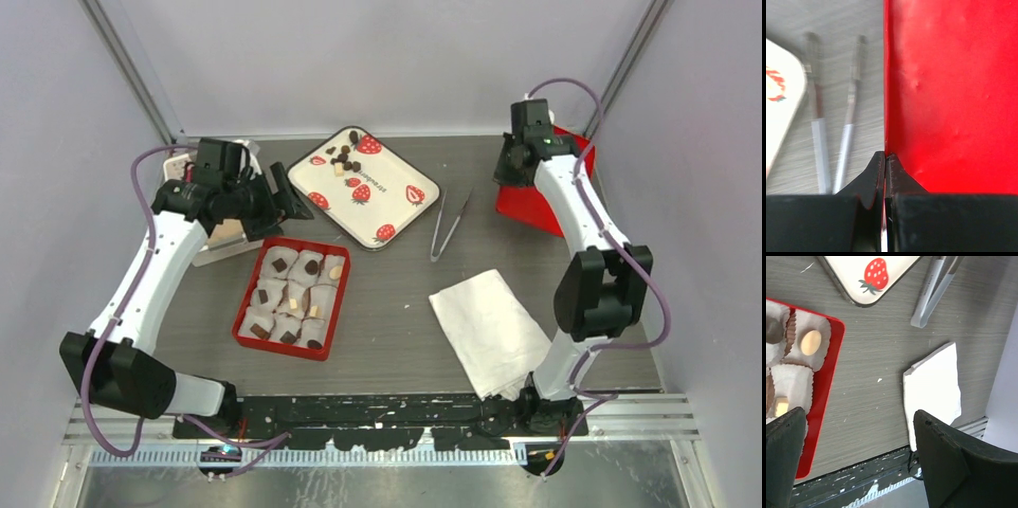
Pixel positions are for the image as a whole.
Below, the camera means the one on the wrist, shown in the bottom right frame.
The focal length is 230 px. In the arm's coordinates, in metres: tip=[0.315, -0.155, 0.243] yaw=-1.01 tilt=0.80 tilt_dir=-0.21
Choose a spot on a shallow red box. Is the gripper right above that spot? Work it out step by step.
Shallow red box: at (823, 392)
Spot straight below the gripper: (771, 355)
Gap right in the image: about 0.061 m
Gap up in the image: about -0.059 m
Image right, in the arm's axes = (cos(yaw), sin(yaw)) = (cos(-1.01), sin(-1.01)) = (0.532, -0.847)
Image up, in the arm's axes = (-sin(yaw), cos(yaw)) = (0.847, 0.532)
Move = gap right * image right + gap up * image up = 0.061 * (0.532, -0.847) + (-0.059) * (0.847, 0.532) = (-0.018, -0.083) m
Goal = tip + move = (0.315, -0.155) + (-0.018, -0.083) = (0.297, -0.238) m
Distance to move = sqrt((-0.018)^2 + (-0.083)^2) = 0.085 m
Lined up (within 0.02 m)? 0.085 >= 0.02, so no
